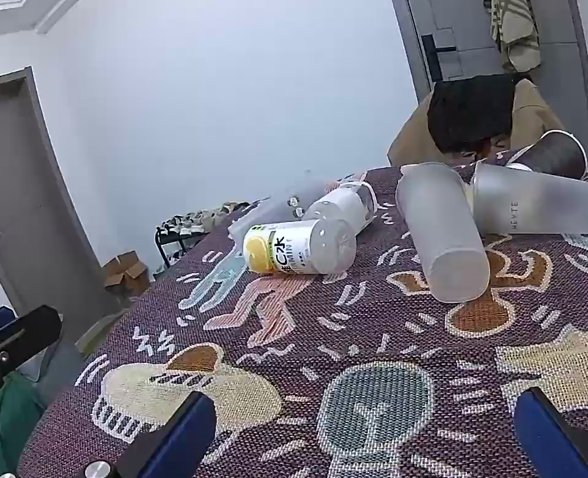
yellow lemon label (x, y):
(301, 246)
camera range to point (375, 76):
6 feet
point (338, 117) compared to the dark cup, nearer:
the dark cup
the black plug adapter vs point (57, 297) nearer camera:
not visible
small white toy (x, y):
not visible
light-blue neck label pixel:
not visible
